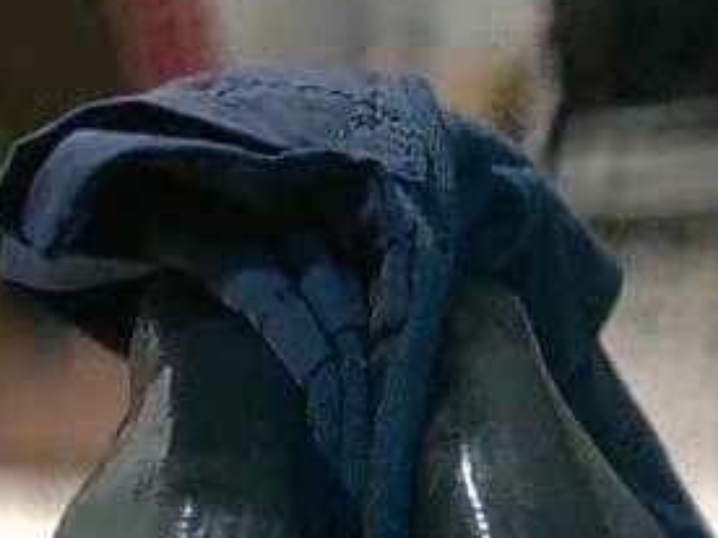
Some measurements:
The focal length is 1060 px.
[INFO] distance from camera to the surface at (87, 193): 0.09 m
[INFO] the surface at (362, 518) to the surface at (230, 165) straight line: 0.03 m
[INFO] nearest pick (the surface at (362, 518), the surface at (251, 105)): The surface at (362, 518)
